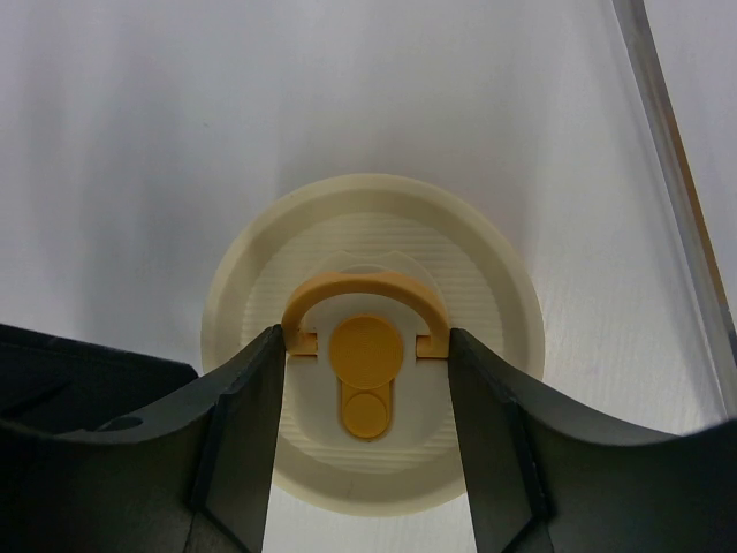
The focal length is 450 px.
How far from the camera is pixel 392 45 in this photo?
0.208m

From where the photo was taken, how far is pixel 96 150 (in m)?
0.246

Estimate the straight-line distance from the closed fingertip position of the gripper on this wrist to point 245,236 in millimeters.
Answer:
54

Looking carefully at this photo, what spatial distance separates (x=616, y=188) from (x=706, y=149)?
0.121 ft

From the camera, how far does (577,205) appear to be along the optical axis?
0.195 meters

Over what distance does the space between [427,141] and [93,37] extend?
0.193m

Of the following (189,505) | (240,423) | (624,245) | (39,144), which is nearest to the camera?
(189,505)

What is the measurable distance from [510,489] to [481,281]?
0.074 meters

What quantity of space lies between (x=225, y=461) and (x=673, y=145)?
20.4cm

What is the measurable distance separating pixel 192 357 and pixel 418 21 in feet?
0.662

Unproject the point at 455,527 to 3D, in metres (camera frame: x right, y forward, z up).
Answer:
(0.040, 0.217, -0.119)

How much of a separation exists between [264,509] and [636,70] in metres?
0.214

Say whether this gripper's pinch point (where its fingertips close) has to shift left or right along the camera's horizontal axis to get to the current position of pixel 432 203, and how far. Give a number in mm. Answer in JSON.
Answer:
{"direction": "right", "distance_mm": 20}

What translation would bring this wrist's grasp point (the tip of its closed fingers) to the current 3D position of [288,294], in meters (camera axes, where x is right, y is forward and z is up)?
(-0.027, 0.005, 0.015)

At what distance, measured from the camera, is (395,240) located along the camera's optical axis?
14.7 cm

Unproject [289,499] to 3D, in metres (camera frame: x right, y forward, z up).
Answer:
(-0.044, 0.234, -0.114)

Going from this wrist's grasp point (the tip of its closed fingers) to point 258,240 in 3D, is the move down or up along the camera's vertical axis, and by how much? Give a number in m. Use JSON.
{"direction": "up", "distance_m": 0.033}

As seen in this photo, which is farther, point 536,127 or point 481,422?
point 536,127

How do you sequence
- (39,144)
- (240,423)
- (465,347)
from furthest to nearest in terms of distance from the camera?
(39,144) > (465,347) > (240,423)

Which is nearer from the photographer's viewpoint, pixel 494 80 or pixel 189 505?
pixel 189 505

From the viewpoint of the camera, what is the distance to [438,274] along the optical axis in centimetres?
14.6

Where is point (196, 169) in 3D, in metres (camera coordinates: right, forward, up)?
(-0.092, 0.234, 0.058)

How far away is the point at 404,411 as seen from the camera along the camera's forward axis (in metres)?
0.148

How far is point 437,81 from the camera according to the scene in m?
0.205

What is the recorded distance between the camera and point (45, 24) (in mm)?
248

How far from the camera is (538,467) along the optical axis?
70 mm
